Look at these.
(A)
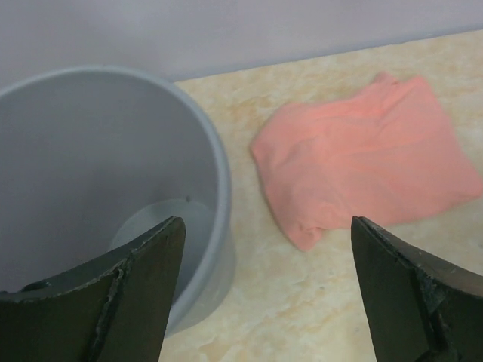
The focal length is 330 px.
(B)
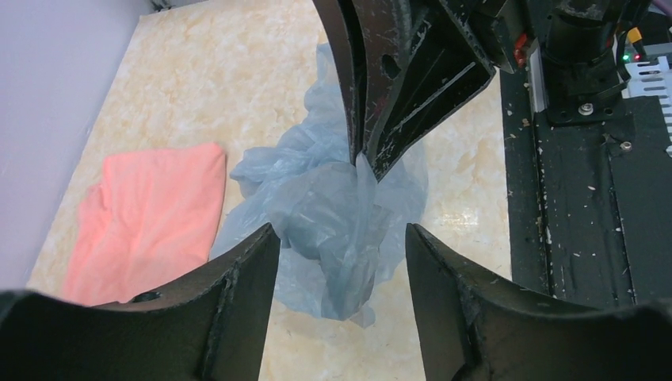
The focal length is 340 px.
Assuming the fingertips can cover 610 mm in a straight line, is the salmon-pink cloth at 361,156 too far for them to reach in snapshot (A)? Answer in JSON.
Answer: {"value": false}
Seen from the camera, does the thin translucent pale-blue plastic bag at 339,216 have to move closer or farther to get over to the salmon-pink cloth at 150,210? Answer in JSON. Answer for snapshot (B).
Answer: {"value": "farther"}
